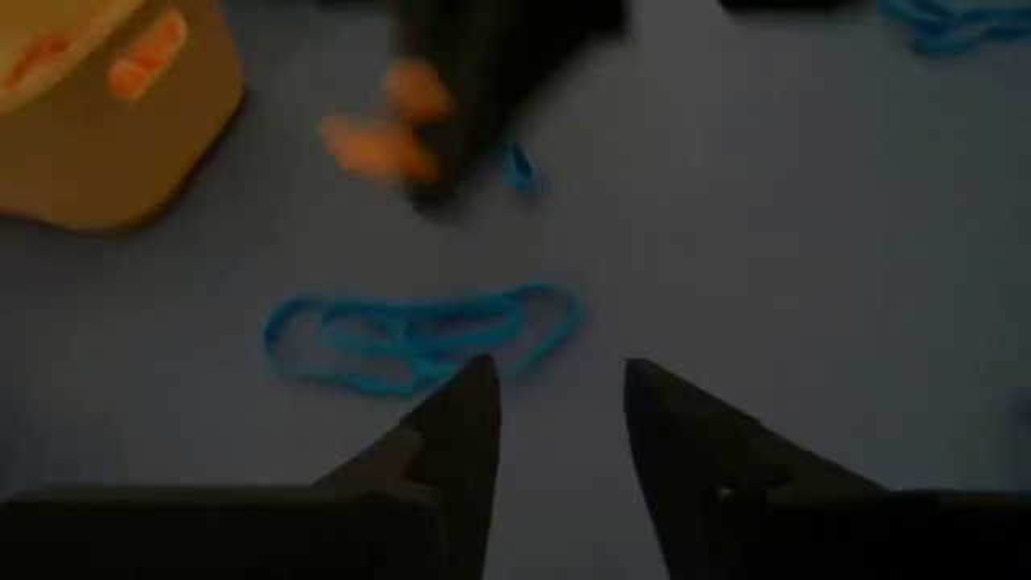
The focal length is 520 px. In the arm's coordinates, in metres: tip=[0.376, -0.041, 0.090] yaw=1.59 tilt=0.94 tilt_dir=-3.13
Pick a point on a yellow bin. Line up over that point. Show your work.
Yellow bin: pixel (120, 66)
Where the gripper would land: (549, 490)
Gap right in the picture: about -0.168 m
Gap up in the picture: about 0.145 m
Picture right, in the arm's axes = (cos(yaw), sin(yaw)) = (cos(1.59), sin(1.59)) = (-0.019, 1.000)
Picture up, in the arm's axes = (-sin(yaw), cos(yaw)) = (-1.000, -0.019)
Move = gap right * picture right + gap up * picture up = -0.168 * (-0.019, 1.000) + 0.145 * (-1.000, -0.019) = (-0.142, -0.171) m
Target = tip + move = (0.376, -0.041) + (-0.142, -0.171) = (0.234, -0.212) m
Distance to move = sqrt((-0.142)^2 + (-0.171)^2) = 0.222 m
Lined up already (within 0.02 m)? 0.222 >= 0.02, so no
